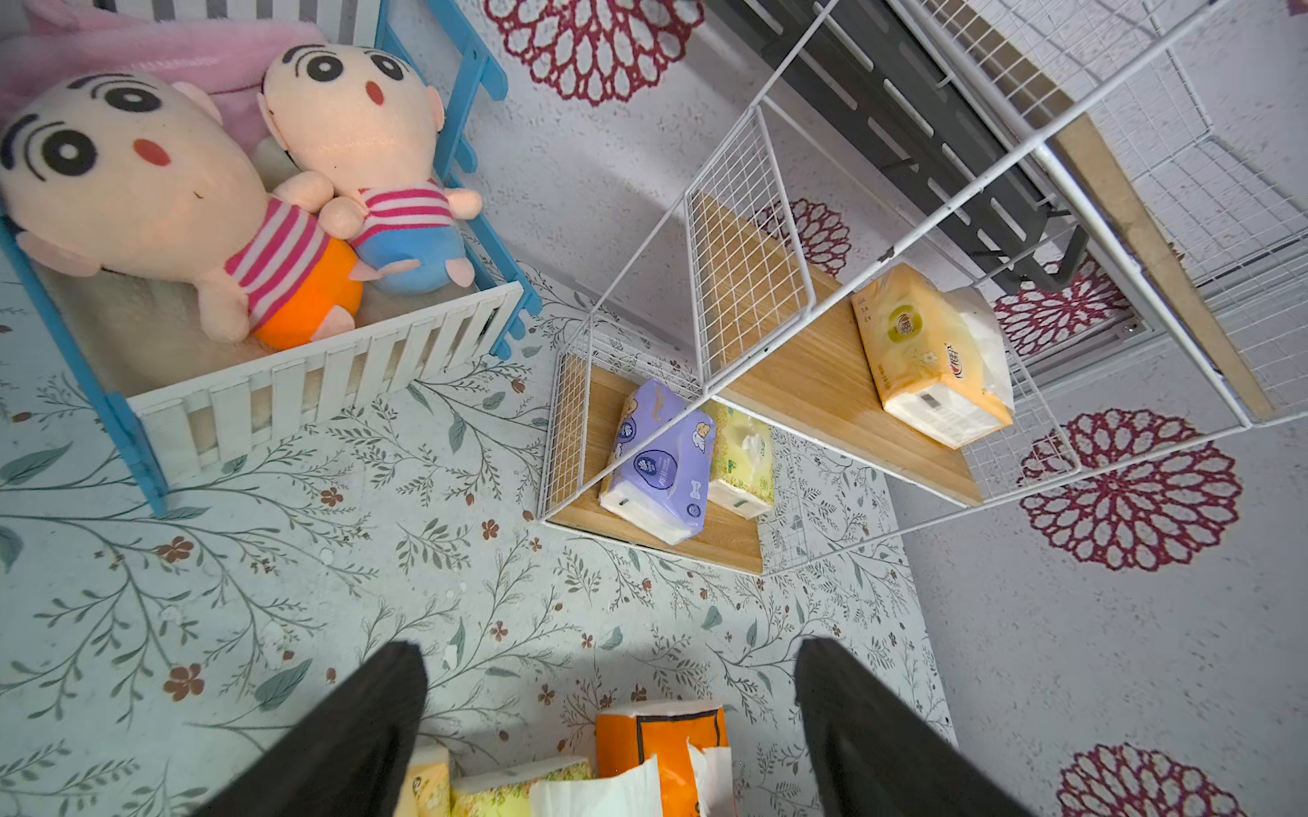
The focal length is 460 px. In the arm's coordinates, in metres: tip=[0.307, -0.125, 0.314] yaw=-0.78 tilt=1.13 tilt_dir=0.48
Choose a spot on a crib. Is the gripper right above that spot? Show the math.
Crib: pixel (318, 382)
Spot straight below the gripper: (377, 700)
Gap right in the image ≈ -0.094 m
Gap up in the image ≈ 0.179 m
Image right, in the arm's axes = (cos(yaw), sin(yaw)) = (cos(-0.78), sin(-0.78)) = (0.711, -0.703)
Image up, in the arm's axes = (-sin(yaw), cos(yaw)) = (0.703, 0.711)
Move = gap right × image right + gap up × image up = -0.094 × (0.711, -0.703) + 0.179 × (0.703, 0.711) = (0.059, 0.193) m
Goal = tip + move = (0.307, -0.125) + (0.059, 0.193) = (0.366, 0.068) m
Distance to move = √(0.059² + 0.193²) = 0.202 m
Lined up (within 0.02 m)? 0.202 ≥ 0.02, so no
